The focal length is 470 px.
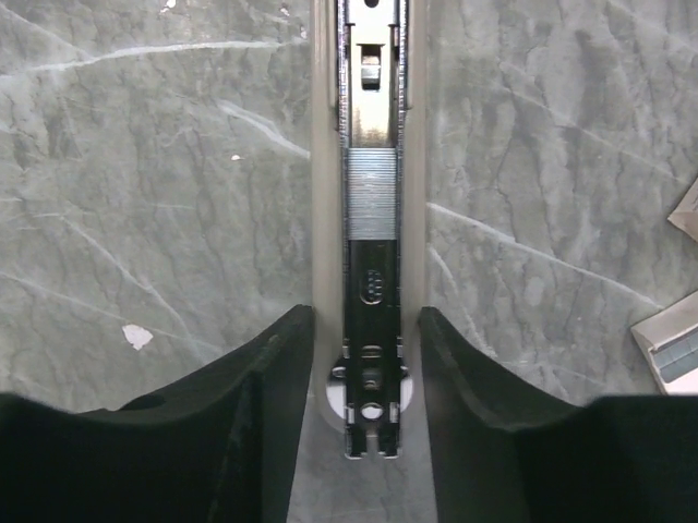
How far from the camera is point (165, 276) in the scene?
0.158 meters

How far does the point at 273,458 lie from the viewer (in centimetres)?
9.6

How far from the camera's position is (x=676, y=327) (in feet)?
0.474

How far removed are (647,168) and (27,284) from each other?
203 mm

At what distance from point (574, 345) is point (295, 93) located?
4.91 inches

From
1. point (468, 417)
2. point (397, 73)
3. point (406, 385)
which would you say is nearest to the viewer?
point (468, 417)

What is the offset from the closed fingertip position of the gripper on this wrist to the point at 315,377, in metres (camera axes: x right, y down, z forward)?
(-0.015, 0.020, 0.006)

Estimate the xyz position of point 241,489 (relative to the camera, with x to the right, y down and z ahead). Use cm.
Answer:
(-1.7, 3.6, 7.6)

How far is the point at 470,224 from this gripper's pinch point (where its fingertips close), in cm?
4.6

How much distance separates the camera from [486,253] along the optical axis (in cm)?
15.2

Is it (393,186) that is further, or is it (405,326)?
(405,326)

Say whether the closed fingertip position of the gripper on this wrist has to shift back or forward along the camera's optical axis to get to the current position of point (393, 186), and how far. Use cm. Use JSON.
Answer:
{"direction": "back", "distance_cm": 2.9}

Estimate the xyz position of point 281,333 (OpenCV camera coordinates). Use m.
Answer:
(-0.016, 0.018, 0.117)

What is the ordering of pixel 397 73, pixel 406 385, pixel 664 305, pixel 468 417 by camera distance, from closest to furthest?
pixel 468 417 < pixel 397 73 < pixel 406 385 < pixel 664 305

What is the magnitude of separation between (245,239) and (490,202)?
7.9 centimetres

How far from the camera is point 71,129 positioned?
14.7 cm

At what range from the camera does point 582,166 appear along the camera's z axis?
0.474 ft

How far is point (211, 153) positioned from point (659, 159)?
0.462 ft

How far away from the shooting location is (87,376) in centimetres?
16.7

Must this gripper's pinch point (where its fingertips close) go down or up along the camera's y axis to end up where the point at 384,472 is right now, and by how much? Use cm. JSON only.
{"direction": "down", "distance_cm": 6.0}

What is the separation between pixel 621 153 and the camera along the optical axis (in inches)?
5.63

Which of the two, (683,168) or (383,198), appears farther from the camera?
(683,168)

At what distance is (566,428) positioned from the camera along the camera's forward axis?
0.119 feet

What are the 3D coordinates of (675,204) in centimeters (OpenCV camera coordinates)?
(10.7, -1.9, 14.6)

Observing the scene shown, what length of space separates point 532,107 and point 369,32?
0.197 feet

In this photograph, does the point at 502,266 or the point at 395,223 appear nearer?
the point at 395,223

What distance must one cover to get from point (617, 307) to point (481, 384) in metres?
0.099
